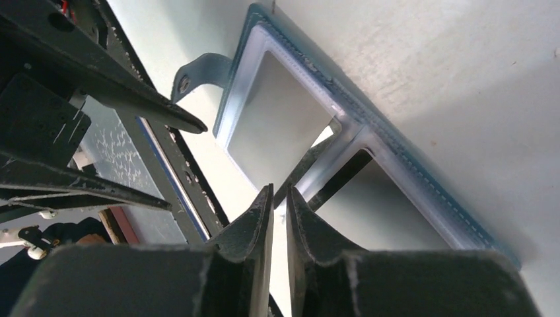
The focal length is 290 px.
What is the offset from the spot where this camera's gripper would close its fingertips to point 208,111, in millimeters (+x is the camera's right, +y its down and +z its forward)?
(-55, -53, 67)

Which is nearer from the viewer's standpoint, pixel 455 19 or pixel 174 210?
pixel 455 19

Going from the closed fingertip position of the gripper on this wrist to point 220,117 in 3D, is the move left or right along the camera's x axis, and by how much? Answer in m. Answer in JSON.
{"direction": "left", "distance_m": 0.040}

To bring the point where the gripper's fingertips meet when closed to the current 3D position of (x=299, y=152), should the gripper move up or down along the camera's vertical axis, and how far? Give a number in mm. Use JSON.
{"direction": "up", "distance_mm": 20}

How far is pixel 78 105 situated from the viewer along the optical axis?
0.177 meters

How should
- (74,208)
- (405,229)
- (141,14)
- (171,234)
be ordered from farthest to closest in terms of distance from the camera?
(171,234)
(141,14)
(74,208)
(405,229)

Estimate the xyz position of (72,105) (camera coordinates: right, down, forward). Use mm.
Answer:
(-128, -33, 172)

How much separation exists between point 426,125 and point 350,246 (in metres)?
0.061

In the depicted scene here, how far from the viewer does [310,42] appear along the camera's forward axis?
0.130 m

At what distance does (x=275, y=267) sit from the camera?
9.29 inches

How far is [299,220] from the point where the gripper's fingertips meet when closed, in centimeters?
5.5

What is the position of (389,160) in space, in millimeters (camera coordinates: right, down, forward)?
(43, 1, 113)

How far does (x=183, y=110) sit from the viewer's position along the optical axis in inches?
6.17

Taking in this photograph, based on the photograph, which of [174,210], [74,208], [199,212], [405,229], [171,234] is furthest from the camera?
[171,234]

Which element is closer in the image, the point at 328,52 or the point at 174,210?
the point at 328,52

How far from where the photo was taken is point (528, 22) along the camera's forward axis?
78mm

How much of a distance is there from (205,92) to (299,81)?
10.3 cm

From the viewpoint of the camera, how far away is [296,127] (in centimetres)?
14.2

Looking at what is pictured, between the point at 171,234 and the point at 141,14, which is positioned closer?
the point at 141,14

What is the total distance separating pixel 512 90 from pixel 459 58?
18mm

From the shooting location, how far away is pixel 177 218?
0.356 meters

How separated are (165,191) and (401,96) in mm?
314

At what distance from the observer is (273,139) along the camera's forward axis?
0.159 meters

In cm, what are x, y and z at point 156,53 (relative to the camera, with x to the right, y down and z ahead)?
(-10.7, -9.0, 24.2)

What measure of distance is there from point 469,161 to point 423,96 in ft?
0.094

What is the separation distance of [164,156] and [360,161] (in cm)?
25.7

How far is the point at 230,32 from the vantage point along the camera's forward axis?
0.544 feet
